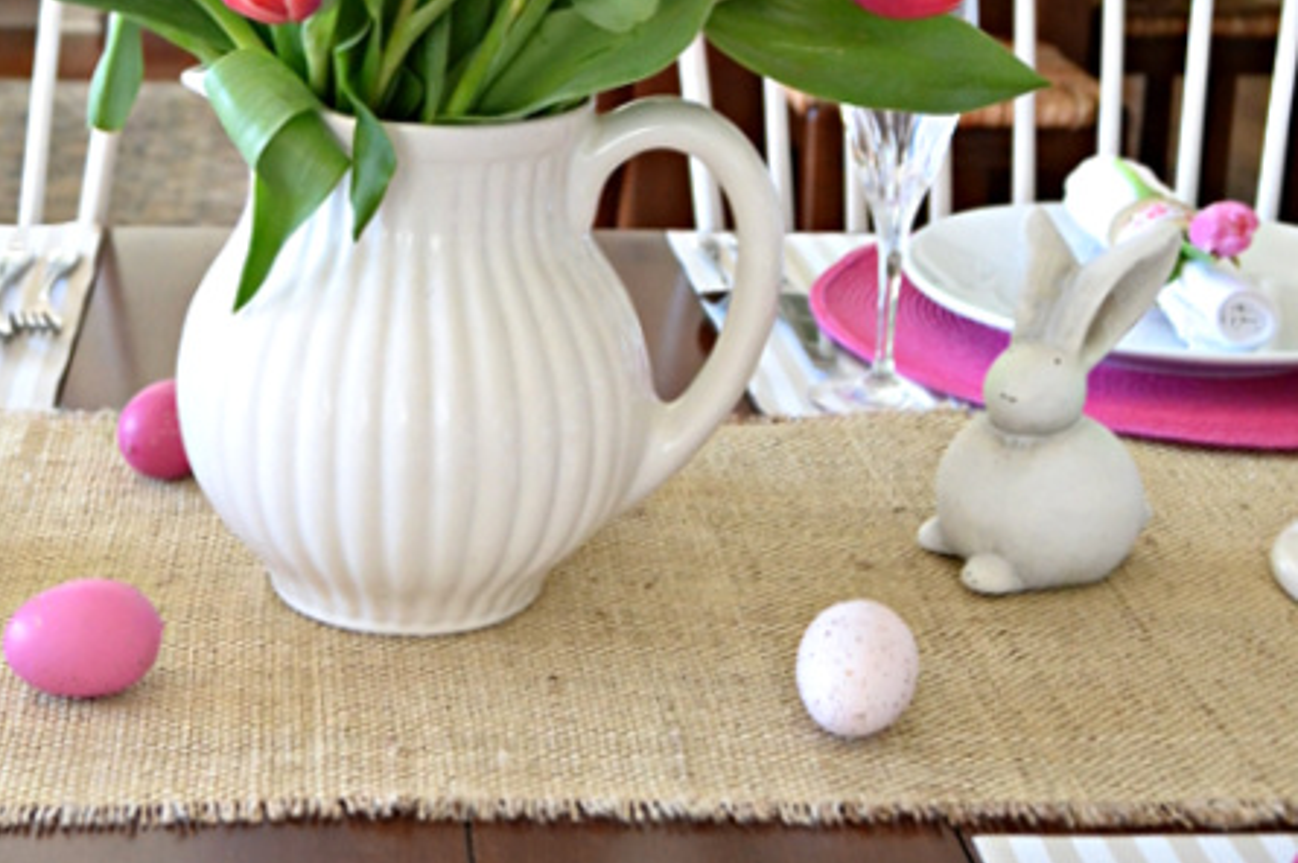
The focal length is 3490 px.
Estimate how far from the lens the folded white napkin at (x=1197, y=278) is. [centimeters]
147.0 centimeters
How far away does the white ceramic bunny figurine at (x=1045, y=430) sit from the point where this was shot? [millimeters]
1263 millimeters
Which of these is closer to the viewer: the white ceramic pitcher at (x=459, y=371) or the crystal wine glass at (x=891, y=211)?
the white ceramic pitcher
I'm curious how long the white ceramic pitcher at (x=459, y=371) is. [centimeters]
21.5 centimeters
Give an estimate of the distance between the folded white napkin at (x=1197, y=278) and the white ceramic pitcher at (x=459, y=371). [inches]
17.3 inches
